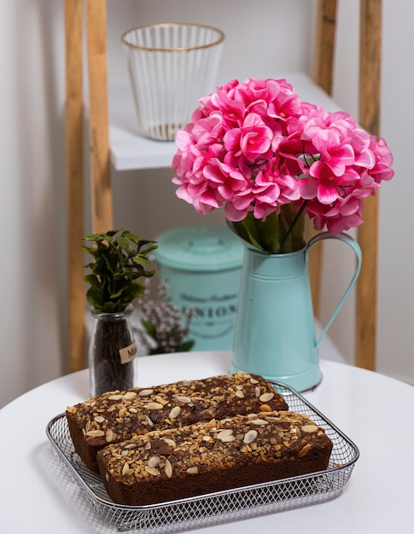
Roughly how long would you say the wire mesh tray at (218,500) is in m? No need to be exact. 0.3 m.
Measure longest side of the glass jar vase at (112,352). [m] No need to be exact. 0.1 m.
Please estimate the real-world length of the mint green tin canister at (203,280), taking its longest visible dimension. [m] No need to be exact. 0.2 m.
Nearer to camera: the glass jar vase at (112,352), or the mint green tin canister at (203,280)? The glass jar vase.
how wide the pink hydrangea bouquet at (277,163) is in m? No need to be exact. 0.2 m.
